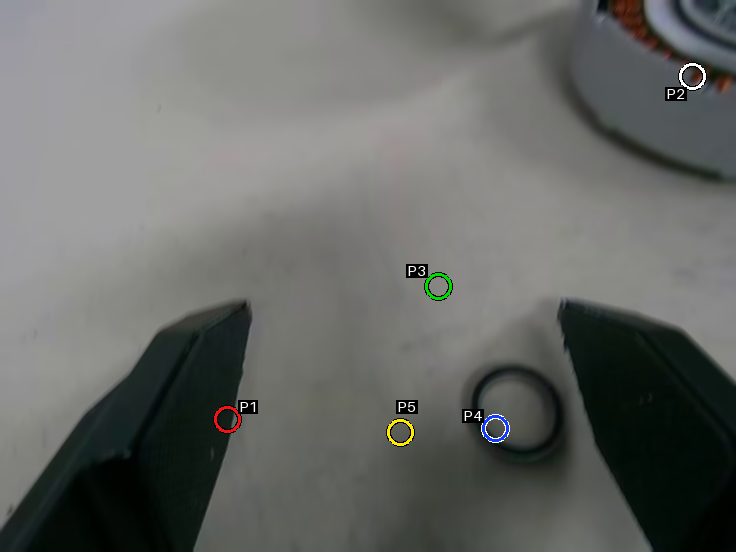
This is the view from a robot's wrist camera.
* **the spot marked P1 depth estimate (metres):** 0.088
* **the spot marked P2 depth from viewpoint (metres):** 0.117
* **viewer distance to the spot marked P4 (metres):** 0.099
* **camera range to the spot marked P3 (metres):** 0.118
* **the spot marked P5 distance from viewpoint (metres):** 0.101
